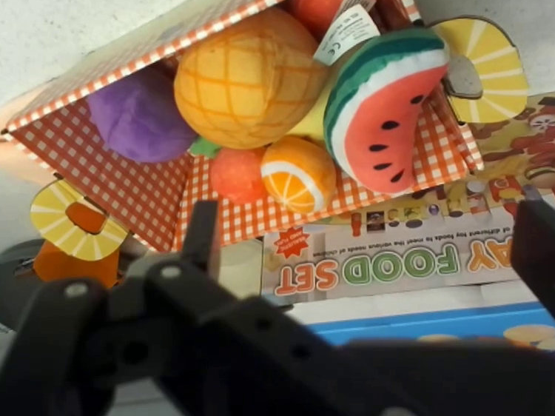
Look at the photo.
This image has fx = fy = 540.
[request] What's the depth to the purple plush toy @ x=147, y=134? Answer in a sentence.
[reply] It's about 372 millimetres away.
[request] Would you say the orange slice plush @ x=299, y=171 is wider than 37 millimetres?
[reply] yes
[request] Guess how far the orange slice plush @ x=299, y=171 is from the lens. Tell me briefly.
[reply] About 366 millimetres from the camera.
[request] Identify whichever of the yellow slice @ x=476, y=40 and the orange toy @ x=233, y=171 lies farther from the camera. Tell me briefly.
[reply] The orange toy, I'd say.
